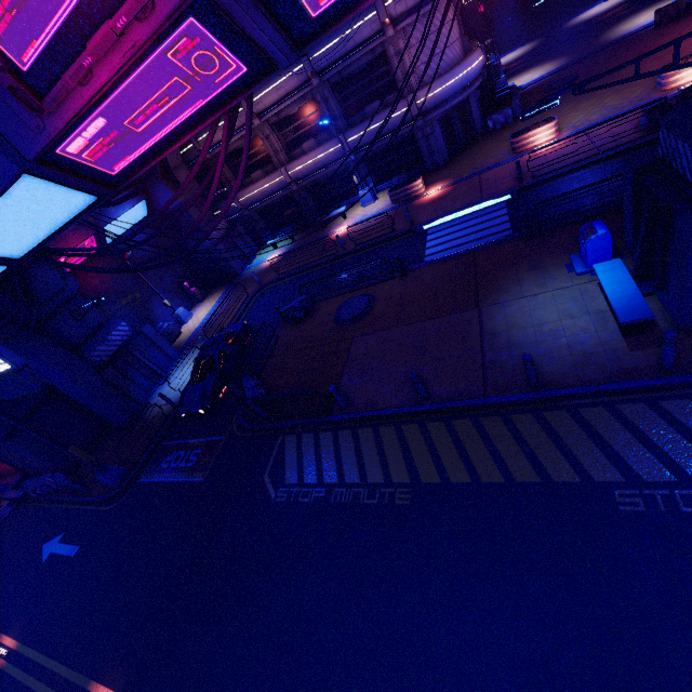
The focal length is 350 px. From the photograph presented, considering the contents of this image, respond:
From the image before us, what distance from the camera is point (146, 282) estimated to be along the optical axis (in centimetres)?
2431

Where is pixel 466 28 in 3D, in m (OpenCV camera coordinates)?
(8.51, -22.40, 24.42)

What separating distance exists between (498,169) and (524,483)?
17513mm

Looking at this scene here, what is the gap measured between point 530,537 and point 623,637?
1772mm

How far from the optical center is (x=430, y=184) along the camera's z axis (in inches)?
869

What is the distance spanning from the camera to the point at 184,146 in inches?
1005

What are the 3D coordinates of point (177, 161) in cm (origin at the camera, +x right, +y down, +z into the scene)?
(-1193, -1308, 2455)

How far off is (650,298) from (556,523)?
6.48m

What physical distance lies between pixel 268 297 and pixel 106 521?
13953mm

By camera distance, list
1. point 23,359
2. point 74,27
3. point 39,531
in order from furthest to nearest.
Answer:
1. point 39,531
2. point 23,359
3. point 74,27

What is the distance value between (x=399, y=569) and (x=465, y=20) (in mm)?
32984

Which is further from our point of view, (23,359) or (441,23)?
(23,359)

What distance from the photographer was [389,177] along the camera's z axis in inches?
991

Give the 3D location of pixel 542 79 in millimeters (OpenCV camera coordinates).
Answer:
(14782, -20076, 26062)

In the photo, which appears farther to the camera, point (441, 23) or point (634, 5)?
point (634, 5)

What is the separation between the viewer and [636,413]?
7516 mm

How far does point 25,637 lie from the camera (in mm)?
11547

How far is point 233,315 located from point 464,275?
1503 cm

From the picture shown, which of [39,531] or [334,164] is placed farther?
[334,164]

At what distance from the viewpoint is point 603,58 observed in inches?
904

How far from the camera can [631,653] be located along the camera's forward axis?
5.26m

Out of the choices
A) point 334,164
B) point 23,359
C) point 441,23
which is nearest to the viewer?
point 441,23

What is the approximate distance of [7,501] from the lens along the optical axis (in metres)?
19.7
